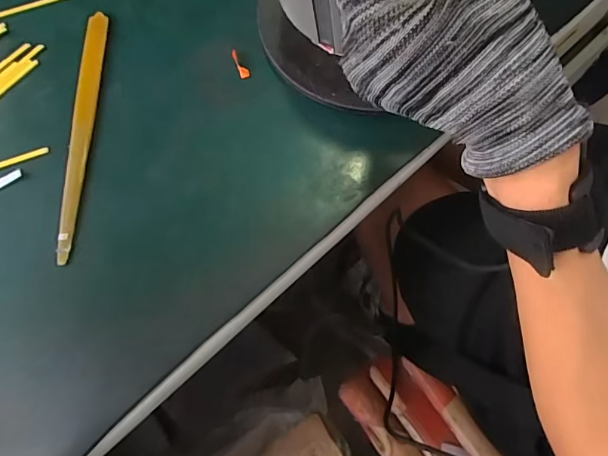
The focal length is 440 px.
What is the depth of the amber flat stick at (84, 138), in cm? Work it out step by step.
Edge pixels: (100, 13), (61, 265)
Physical size ≈ 20.0 cm
Size in the image = √((100 - 61)² + (265 - 13)²) = 255 px
Depth = focal length × physical size / size in the image = 440 × 20.0 / 255 = 34.5 cm
